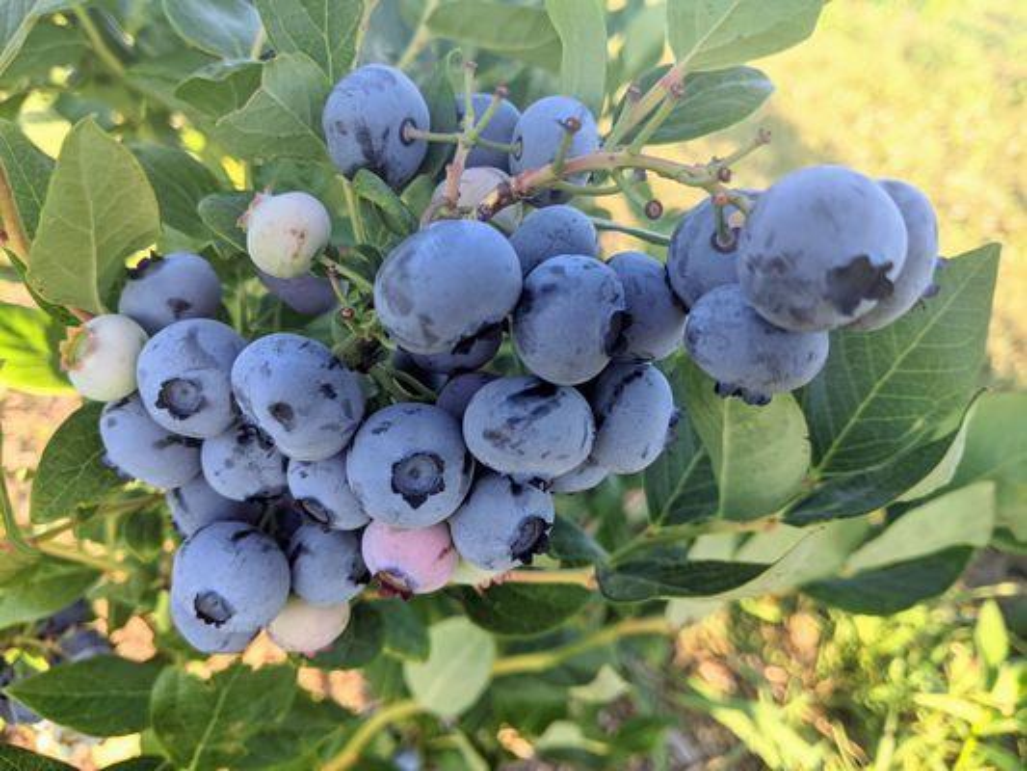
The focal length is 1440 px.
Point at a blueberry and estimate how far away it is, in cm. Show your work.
Pixel: (821, 249)
Edge pixels: (752, 305), (887, 193)
Size in pixels = √((887 - 752)² + (305 - 193)²) = 175 px
Actual size ≈ 1.7 cm
Depth = focal length × actual size / size in pixels = 1440 × 1.7 / 175 = 14.0 cm
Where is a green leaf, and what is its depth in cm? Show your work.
Pixel: (902, 374)
Edge pixels: (814, 471), (997, 247)
Size in pixels = √((997 - 814)² + (471 - 247)²) = 289 px
Actual size ≈ 4.0 cm
Depth = focal length × actual size / size in pixels = 1440 × 4.0 / 289 = 19.9 cm
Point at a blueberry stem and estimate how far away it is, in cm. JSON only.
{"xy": [632, 232], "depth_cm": 17.5}
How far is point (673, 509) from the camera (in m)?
0.227
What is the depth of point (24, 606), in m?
0.221
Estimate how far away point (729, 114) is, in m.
0.197
